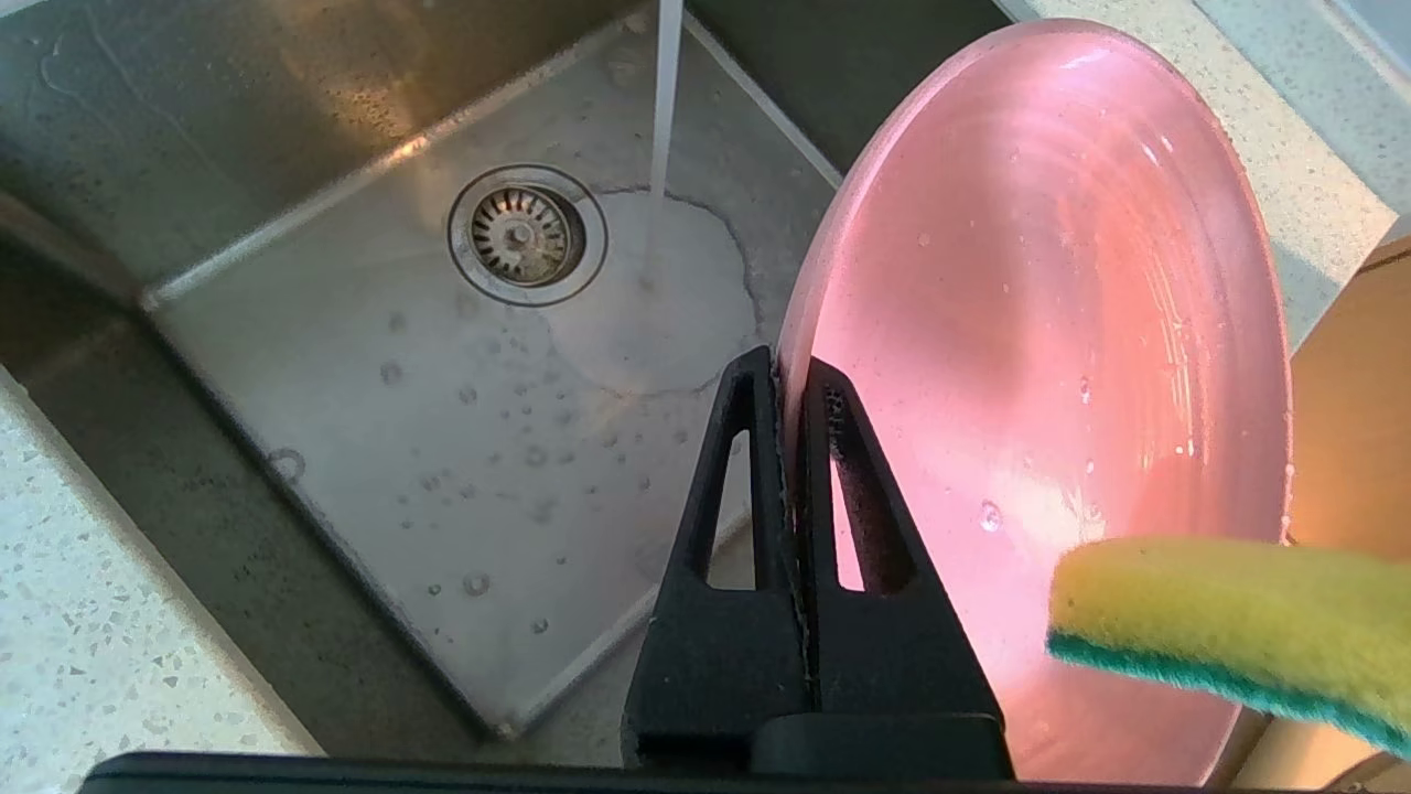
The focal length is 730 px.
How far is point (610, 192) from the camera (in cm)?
57.3
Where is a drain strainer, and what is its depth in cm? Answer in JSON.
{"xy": [526, 229], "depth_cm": 55.2}
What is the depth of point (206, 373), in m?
0.478
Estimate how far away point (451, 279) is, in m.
0.530
